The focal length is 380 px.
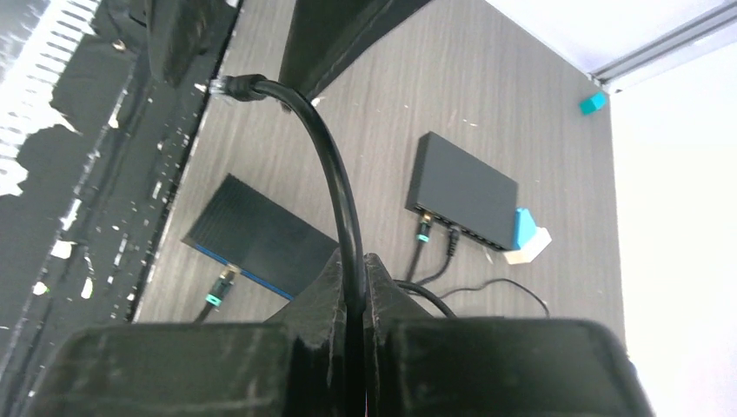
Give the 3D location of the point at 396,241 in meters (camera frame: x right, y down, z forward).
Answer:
(0.037, 0.031, 0.426)

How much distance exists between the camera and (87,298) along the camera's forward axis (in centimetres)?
27.4

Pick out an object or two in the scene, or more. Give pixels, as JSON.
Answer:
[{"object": "cable", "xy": [337, 166]}]

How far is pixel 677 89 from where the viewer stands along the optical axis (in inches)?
27.09

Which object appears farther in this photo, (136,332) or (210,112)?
(210,112)

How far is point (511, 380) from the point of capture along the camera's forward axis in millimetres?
31

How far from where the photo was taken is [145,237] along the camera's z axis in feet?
0.99

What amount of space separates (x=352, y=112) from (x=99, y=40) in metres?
0.24

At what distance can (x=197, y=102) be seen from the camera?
346mm

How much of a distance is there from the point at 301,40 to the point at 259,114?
0.26m

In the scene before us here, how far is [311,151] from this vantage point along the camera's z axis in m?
0.40

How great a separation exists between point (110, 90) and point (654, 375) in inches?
31.98

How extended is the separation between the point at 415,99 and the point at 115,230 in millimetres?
365

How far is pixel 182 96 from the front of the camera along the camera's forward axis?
0.34m

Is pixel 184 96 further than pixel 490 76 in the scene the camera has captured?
No

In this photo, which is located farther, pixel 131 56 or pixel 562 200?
pixel 562 200

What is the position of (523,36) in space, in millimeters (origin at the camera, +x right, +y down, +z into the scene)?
(280, -311, 654)

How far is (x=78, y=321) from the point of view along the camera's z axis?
0.27 metres
